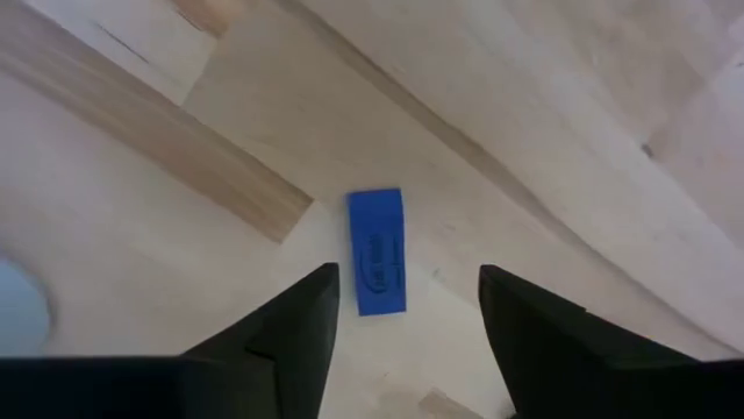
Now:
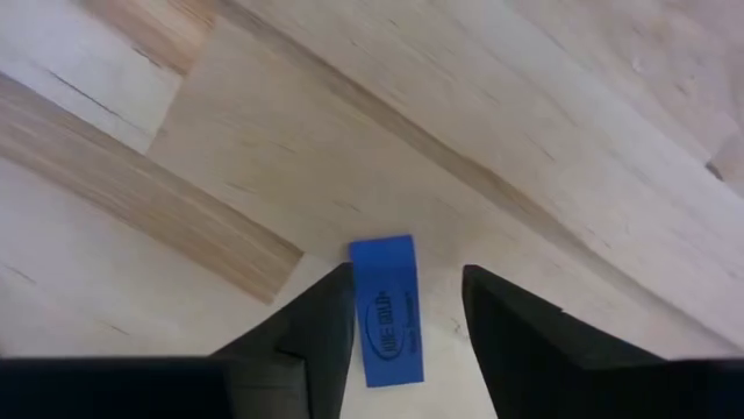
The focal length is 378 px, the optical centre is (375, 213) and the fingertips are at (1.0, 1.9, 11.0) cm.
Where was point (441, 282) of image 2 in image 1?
[424, 230]
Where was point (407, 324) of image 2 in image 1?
[393, 262]
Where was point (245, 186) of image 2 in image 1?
[265, 141]
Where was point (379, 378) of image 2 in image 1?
[369, 308]
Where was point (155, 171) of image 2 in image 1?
[186, 120]
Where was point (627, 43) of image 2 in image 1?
[588, 42]
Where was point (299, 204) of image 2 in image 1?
[311, 157]
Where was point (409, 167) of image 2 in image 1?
[403, 131]
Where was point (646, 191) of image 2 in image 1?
[596, 165]
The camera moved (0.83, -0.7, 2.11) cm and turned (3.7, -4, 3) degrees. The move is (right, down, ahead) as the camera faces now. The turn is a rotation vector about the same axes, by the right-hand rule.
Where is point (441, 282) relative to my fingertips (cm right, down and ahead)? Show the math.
Same point in image 1: (424, 230)
Lens distortion: small
Without the rotation = (424, 230) rotated by (-3.7, 4, -3) degrees = (453, 252)
Parallax in y = 252 - 282 = -30 px
Pixels from centre = 252 - 213 = 39 px
Depth = (focal length · move down - pixels from centre · move ahead) / parallax = (378 · (-0.7) - 39 · 2.11) / (-30) = (-264.6 - 82.29) / (-30) = -346.89 / (-30) = 11.6 cm
Right of the camera = (x - centre x) · depth / focal length = (441 - 375) · 11.6 / 378 = 2.0 cm
Down from the camera = (y - centre y) · depth / focal length = (282 - 213) · 11.6 / 378 = 2.1 cm
Offset = (right, down, depth) - fingertips = (2.0, 2.1, 11.6) - (1.0, 1.9, 11.0) = (1.0, 0.2, 0.6) cm
Between the fingers? maybe
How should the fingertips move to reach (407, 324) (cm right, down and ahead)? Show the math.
Same point in image 1: (393, 262)
Lens distortion: small
Without the rotation = (393, 262) rotated by (-3.7, 4, -3) degrees = (423, 286)
Parallax in y = 286 - 324 = -38 px
Pixels from centre = 286 - 213 = 73 px
Depth = (focal length · move down - pixels from centre · move ahead) / parallax = (378 · (-0.7) - 73 · 2.11) / (-38) = (-264.6 - 154.03) / (-38) = -418.63 / (-38) = 11.0 cm
Right of the camera = (x - centre x) · depth / focal length = (407 - 375) · 11.0 / 378 = 0.9 cm
Down from the camera = (y - centre y) · depth / focal length = (324 - 213) · 11.0 / 378 = 3.2 cm
Offset = (right, down, depth) - fingertips = (0.9, 3.2, 11.0) - (1.0, 1.9, 11.0) = (-0.1, 1.3, 0.0) cm
Between the fingers? maybe
